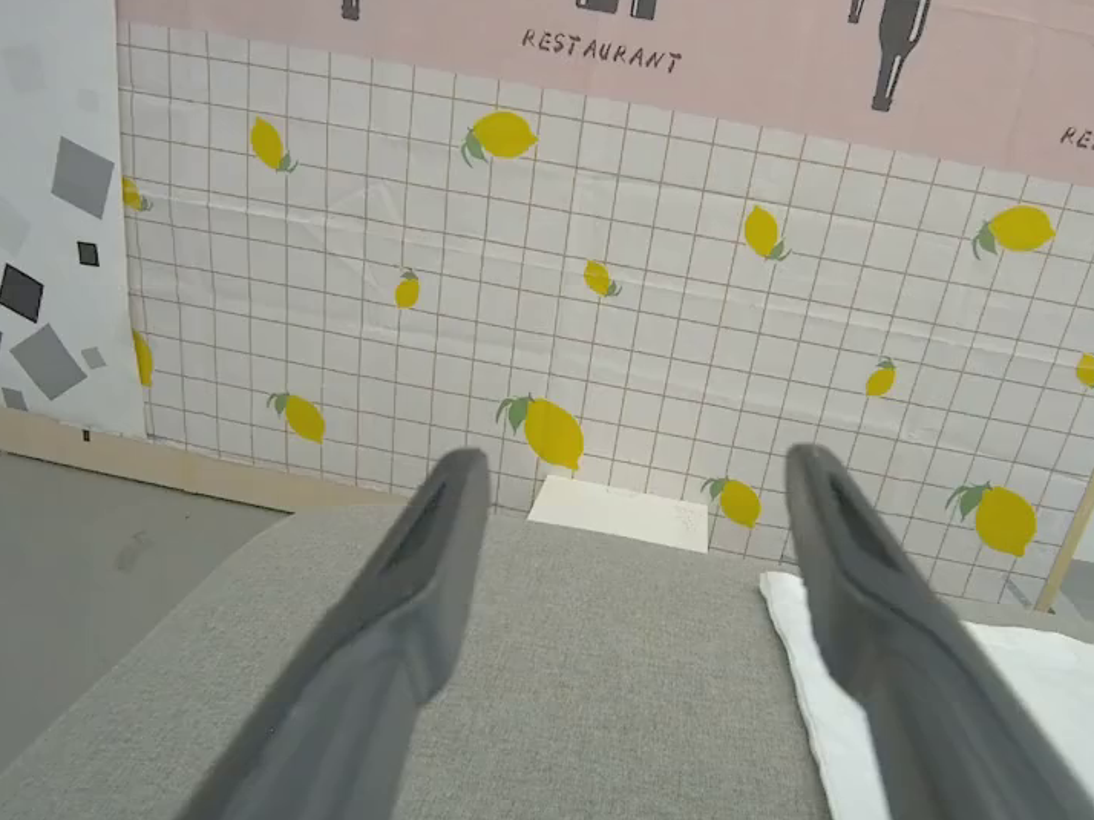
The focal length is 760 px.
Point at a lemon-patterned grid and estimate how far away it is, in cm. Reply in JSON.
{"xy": [604, 304], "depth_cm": 93.4}
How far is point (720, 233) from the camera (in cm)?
88.8
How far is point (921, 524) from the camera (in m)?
0.986
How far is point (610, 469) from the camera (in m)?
1.015
